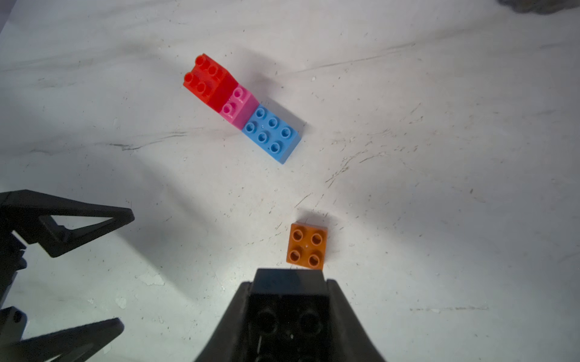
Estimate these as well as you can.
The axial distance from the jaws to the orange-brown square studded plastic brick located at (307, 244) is 0.072m.
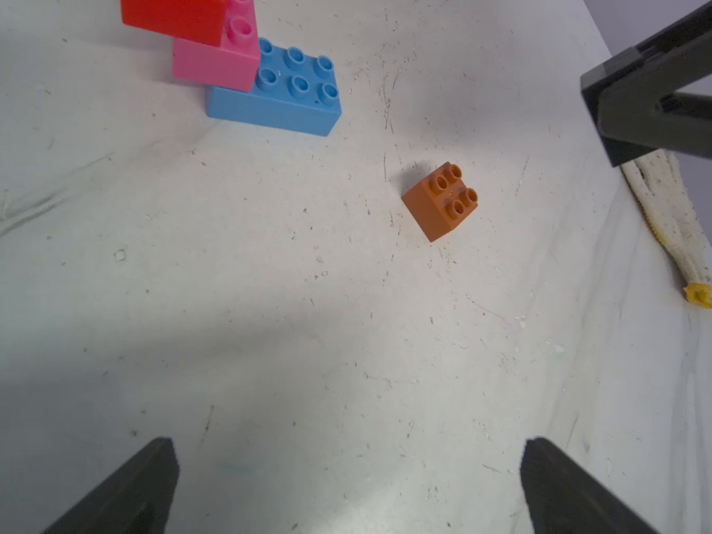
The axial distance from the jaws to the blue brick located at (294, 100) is 0.122m.
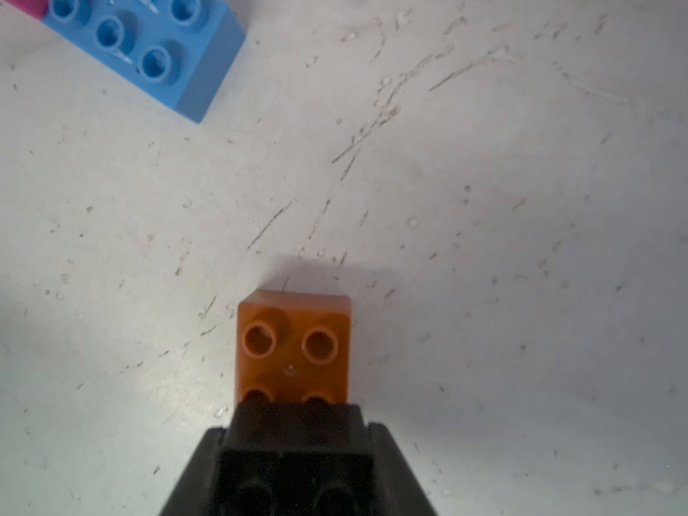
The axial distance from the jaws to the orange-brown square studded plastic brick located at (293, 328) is 0.020m.
